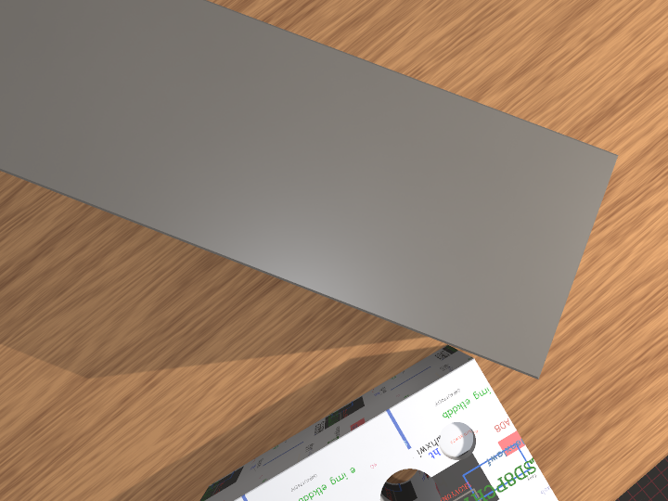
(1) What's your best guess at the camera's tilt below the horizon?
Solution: Approximately 86°
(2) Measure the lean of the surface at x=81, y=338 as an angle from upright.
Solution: Approximately 90°
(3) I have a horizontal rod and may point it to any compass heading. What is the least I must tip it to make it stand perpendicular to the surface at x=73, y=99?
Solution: Approximately 90°
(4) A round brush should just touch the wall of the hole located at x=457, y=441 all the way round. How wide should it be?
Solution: Approximately 0.021 m
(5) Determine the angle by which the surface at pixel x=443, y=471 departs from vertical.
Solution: Approximately 90°
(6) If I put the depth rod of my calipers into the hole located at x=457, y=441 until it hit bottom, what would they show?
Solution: Approximately 0.006 m
